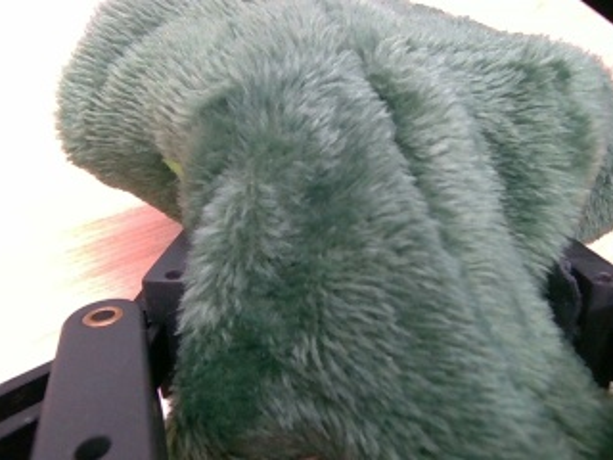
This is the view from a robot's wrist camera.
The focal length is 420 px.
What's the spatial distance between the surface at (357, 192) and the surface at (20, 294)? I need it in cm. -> 11
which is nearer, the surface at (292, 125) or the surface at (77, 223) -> surface at (292, 125)
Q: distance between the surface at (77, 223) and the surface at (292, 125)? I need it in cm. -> 11
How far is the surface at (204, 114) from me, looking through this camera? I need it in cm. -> 7
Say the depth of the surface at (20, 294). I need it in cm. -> 12
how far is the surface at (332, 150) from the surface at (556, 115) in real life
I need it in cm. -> 4
